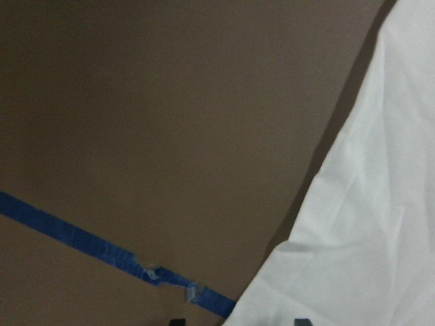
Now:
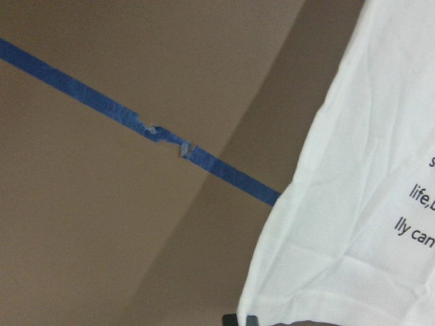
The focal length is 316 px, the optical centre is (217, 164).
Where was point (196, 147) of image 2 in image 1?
[205, 288]
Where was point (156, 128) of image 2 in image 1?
[156, 269]
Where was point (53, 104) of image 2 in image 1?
[36, 250]
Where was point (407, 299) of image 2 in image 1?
out of view
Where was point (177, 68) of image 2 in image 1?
[179, 199]
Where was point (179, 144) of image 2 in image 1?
[185, 286]
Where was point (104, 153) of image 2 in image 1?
[95, 303]
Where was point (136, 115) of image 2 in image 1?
[132, 255]
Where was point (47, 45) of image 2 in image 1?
[31, 185]
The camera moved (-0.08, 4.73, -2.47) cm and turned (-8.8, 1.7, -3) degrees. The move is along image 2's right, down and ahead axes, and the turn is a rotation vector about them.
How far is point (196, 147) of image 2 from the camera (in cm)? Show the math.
Same point in image 1: (205, 288)
Lens distortion: small
Corrected for the turn = (205, 288) rotated by (8.8, -1.7, 3) degrees = (191, 234)
Parallax in y = 234 − 147 = 87 px
Pixels from centre = 234 − 164 = 70 px
Depth = (focal length × move down − pixels from centre × move ahead) ÷ parallax = (316 × 4.73 − 70 × (-2.47)) ÷ 87 = (1494.68 − (-172.9)) ÷ 87 = 1667.58 ÷ 87 = 19.2 cm
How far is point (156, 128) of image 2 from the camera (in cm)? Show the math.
Same point in image 1: (156, 269)
Lens distortion: small
Corrected for the turn = (156, 269) rotated by (8.8, -1.7, 3) degrees = (145, 214)
Parallax in y = 214 − 128 = 86 px
Pixels from centre = 214 − 164 = 50 px
Depth = (focal length × move down − pixels from centre × move ahead) ÷ parallax = (316 × 4.73 − 50 × (-2.47)) ÷ 86 = (1494.68 − (-123.5)) ÷ 86 = 1618.18 ÷ 86 = 18.8 cm
